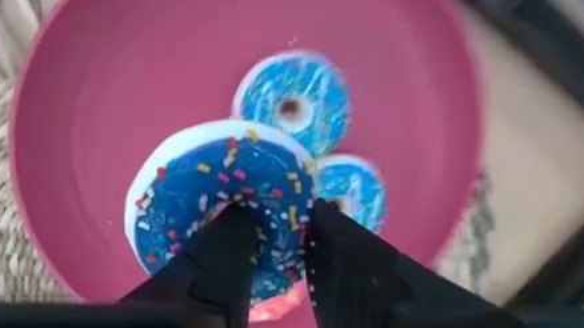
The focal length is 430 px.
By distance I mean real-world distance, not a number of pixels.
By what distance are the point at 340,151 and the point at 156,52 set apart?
0.090 metres

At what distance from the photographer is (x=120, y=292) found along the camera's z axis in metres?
0.193

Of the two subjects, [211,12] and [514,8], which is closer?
[211,12]

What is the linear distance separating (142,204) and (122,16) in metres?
0.095

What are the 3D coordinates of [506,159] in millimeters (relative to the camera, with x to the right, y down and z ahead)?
(112, -3, 242)

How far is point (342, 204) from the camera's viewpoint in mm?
198

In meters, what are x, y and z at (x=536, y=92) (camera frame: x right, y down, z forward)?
(0.122, -0.036, 0.232)

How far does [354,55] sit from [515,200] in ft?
0.446

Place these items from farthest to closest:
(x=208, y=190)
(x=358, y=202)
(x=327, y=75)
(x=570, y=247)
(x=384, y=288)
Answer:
1. (x=570, y=247)
2. (x=358, y=202)
3. (x=327, y=75)
4. (x=208, y=190)
5. (x=384, y=288)

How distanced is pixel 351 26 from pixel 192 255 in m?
0.134

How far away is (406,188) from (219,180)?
0.130 m

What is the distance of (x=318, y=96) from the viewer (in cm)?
17.8

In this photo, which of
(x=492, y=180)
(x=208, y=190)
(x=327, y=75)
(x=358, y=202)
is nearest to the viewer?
(x=208, y=190)

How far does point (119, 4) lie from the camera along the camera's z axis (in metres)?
0.153

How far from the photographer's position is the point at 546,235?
26.6 cm

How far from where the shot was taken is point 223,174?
3.70 inches

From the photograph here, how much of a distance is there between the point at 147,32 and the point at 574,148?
0.229 metres

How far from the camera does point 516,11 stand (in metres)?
0.189

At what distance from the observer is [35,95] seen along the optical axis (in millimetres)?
150

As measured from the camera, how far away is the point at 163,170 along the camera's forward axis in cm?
9.4

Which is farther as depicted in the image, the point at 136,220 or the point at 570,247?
the point at 570,247

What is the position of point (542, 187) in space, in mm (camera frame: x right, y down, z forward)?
(136, 12, 254)

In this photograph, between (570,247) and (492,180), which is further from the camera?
(570,247)
